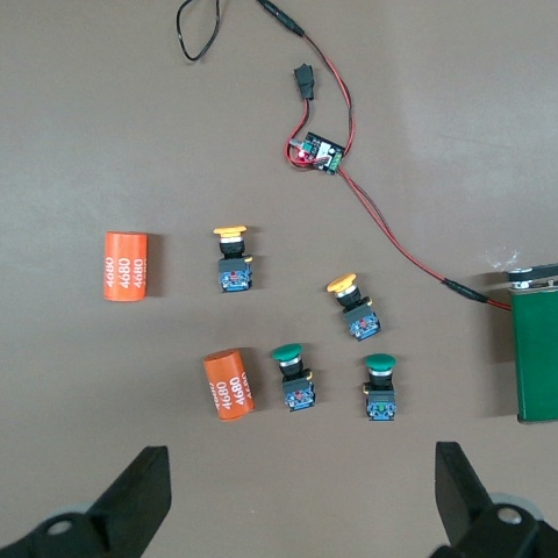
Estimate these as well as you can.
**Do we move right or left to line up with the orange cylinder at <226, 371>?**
left

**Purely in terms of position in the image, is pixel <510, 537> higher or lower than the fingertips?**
lower

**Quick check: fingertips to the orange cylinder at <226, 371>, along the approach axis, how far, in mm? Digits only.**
376

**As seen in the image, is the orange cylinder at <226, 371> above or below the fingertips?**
above

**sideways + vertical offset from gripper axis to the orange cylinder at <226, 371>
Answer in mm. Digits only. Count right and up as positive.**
(-121, -77)

